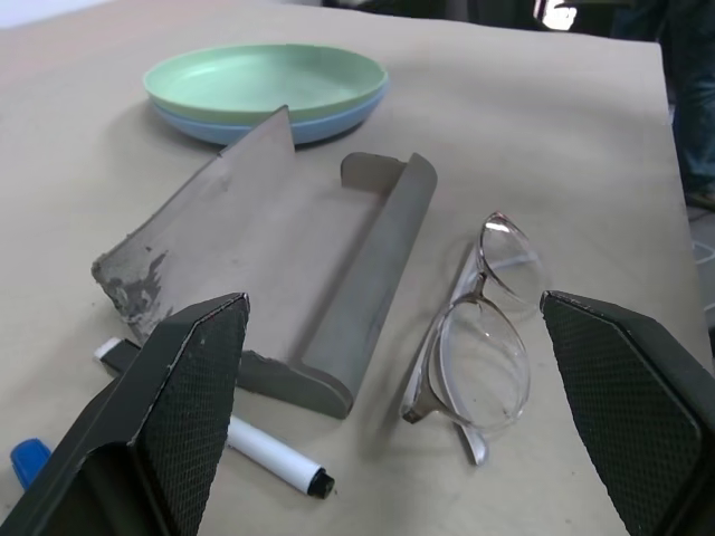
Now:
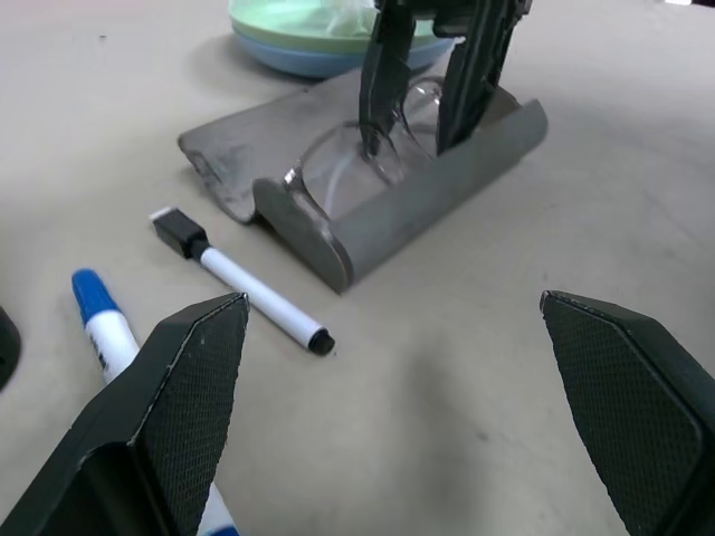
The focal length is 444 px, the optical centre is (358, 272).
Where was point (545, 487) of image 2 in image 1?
out of view
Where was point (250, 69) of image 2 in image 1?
[175, 141]
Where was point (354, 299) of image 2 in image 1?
[342, 416]
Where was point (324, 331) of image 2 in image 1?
[322, 470]
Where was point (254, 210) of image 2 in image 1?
hidden
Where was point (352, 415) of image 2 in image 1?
out of view
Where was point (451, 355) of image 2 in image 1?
[457, 467]
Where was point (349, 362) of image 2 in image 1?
[353, 499]
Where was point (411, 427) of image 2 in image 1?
out of view
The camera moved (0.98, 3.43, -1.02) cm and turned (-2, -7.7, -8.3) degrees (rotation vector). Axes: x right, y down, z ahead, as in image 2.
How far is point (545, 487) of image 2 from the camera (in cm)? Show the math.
In image 1: out of view, so can't triangulate
Depth by eye ≈ 11.6 cm
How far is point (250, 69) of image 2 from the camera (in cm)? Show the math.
In image 1: (175, 141)
Lens distortion: small
Corrected for the turn = (175, 141) rotated by (2, 7.7, 8.3) degrees = (261, 110)
Parallax in y = 110 - 69 = 41 px
Pixels from centre = 110 - 272 = -162 px
Depth = (focal length × move down - pixels from centre × move ahead) / parallax = (444 × 3.43 - (-162) × (-1.02)) / 41 = (1522.92 - 165.24) / 41 = 1357.68 / 41 = 33.1 cm
